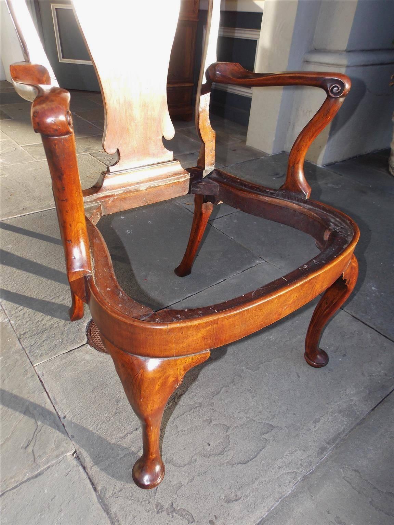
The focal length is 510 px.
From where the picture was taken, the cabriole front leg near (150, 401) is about 1.23 meters away.
